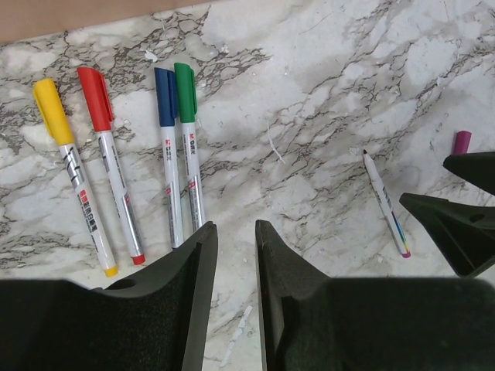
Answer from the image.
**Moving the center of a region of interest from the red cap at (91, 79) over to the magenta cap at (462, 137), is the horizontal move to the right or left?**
Right.

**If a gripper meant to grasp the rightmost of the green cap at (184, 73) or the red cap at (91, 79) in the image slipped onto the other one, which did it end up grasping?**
The red cap.

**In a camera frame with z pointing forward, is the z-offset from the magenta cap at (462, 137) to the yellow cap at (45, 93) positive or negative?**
Negative.

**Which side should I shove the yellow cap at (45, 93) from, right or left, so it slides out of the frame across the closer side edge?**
Right.

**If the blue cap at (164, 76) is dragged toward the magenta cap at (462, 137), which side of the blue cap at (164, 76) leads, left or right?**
Right.

